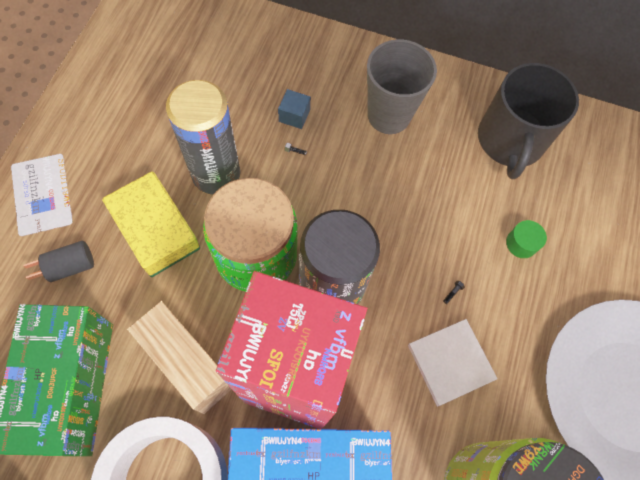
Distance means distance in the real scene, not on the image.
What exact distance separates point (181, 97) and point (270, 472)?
31.8 centimetres

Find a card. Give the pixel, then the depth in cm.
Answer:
(41, 195), 59.6 cm

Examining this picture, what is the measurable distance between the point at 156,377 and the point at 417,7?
0.624 metres

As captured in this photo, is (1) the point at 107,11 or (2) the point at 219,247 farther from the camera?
(1) the point at 107,11

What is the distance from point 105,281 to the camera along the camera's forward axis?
1.857 feet

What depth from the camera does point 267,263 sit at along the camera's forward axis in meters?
0.495

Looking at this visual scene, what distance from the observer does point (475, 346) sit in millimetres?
548

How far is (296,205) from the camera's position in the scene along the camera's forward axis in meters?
0.604

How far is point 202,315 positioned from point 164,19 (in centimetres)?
37.4

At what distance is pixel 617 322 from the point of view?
55.8 centimetres

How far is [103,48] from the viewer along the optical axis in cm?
66.8

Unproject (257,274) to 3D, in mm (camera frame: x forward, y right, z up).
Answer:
(354, -39, -22)

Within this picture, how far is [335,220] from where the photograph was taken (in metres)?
0.467

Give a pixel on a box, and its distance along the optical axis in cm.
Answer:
(291, 349), 33.8 cm

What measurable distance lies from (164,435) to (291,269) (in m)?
0.191

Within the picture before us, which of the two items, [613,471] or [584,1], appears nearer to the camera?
[613,471]

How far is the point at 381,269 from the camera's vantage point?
0.582 m

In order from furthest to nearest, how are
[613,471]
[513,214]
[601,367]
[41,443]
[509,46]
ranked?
[509,46]
[513,214]
[601,367]
[613,471]
[41,443]

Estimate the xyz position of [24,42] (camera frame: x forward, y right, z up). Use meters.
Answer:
(1.581, -0.828, 0.554)
